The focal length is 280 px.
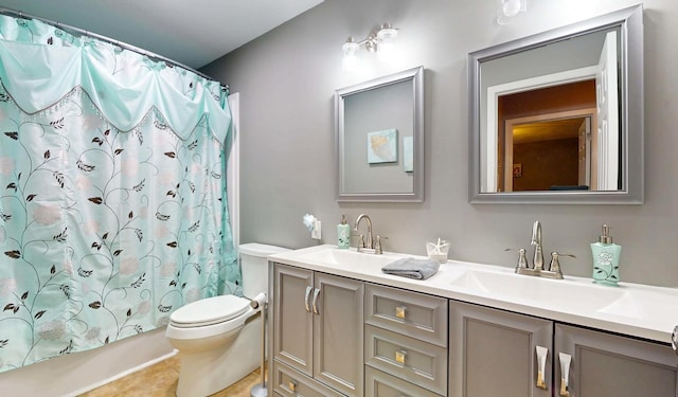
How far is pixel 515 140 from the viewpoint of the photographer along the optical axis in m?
1.29

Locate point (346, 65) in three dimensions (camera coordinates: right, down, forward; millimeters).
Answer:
(47, -788, 1668)

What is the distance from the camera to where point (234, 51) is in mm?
2539

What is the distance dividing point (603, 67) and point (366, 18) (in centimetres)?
119

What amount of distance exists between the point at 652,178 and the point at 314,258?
1428mm

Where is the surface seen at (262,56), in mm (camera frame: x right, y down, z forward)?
(-627, -1158, 2305)

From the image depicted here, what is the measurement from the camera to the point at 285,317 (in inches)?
59.0

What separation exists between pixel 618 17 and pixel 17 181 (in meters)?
2.83

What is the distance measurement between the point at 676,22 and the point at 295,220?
6.62 feet

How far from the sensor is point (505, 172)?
1.29 metres

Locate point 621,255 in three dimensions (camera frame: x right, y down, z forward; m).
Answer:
(1.06, 0.21, 1.06)

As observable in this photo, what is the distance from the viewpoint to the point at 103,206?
1.77 meters

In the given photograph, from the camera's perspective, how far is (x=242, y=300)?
1897 mm

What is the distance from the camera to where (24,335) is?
1515mm

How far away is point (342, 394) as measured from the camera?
1.25 metres

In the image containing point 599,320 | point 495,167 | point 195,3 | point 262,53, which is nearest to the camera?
point 599,320

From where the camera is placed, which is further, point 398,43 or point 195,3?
point 195,3

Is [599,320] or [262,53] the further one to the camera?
[262,53]

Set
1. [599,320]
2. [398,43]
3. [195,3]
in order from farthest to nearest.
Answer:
1. [195,3]
2. [398,43]
3. [599,320]

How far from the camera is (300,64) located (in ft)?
6.67

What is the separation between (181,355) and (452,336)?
1.53 m

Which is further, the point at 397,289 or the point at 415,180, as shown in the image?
the point at 415,180

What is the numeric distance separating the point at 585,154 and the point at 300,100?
165 centimetres
